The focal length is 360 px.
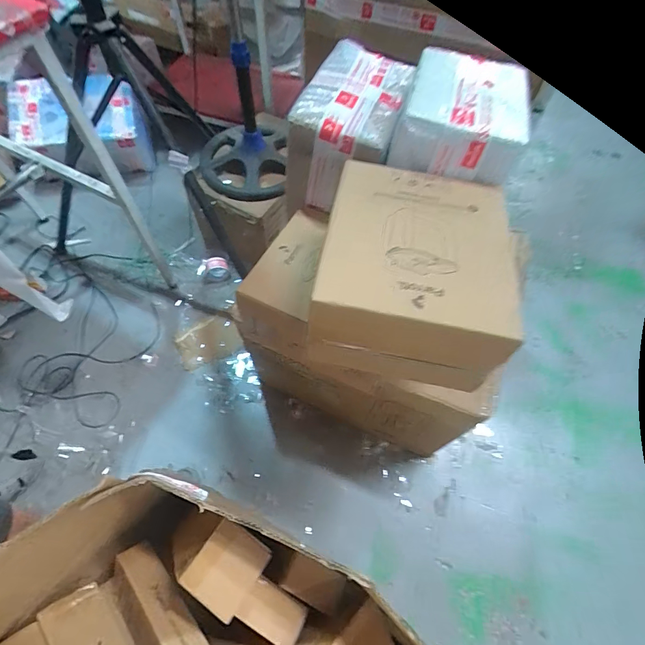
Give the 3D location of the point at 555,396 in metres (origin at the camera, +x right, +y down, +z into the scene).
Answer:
(0.807, 0.258, 1.248)

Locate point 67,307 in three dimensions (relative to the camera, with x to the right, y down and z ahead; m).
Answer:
(-0.708, -0.041, 1.001)

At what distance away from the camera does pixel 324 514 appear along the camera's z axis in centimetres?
106.8

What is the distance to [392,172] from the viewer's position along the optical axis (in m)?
0.607

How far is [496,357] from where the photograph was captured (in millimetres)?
464

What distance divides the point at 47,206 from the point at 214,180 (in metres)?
0.839

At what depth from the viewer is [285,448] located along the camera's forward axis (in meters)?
1.143

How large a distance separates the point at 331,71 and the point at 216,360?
36.39 inches

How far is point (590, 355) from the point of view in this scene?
1.317 metres

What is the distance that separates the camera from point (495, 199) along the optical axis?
0.549 meters

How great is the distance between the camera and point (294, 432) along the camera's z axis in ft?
3.790

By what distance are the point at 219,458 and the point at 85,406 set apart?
0.482 meters

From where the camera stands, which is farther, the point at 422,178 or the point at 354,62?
the point at 354,62

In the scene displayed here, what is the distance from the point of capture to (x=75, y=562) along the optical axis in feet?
2.016

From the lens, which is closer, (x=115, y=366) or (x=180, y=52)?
(x=115, y=366)

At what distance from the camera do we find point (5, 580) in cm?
45.9

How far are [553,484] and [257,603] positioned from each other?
0.994m

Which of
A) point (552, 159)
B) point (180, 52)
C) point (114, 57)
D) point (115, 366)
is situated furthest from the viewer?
point (180, 52)

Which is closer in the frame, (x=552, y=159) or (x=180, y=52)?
(x=552, y=159)

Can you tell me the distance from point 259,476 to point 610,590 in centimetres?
101.9

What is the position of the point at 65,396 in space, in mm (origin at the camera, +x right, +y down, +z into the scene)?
(-852, 247, 1195)

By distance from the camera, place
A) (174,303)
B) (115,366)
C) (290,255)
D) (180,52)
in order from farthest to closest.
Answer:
(180,52), (174,303), (115,366), (290,255)

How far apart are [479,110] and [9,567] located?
92.7 centimetres
